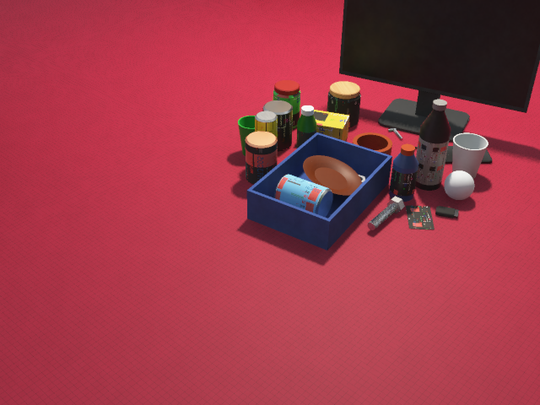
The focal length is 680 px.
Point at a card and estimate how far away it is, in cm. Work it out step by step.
Pixel: (419, 218)
Opposite edges: (408, 217), (431, 218)
Apparent span = sqrt((431 - 408)^2 + (218 - 217)^2) = 23 px
True span ≈ 5.2 cm
Distance from the camera = focal length * true span / apparent span = 680 * 5.2 / 23 = 153.7 cm
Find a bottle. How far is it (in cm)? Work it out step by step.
Pixel: (433, 148)
Opposite edges: (424, 189), (441, 99)
Apparent span = sqrt((441 - 424)^2 + (189 - 99)^2) = 92 px
True span ≈ 21.5 cm
Distance from the camera = focal length * true span / apparent span = 680 * 21.5 / 92 = 158.9 cm
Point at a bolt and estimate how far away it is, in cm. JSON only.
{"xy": [386, 213], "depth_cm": 147.7}
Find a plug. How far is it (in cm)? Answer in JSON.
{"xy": [446, 212], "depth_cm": 150.0}
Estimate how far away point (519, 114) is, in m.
1.90
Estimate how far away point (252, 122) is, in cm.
170.4
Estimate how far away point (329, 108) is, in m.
1.81
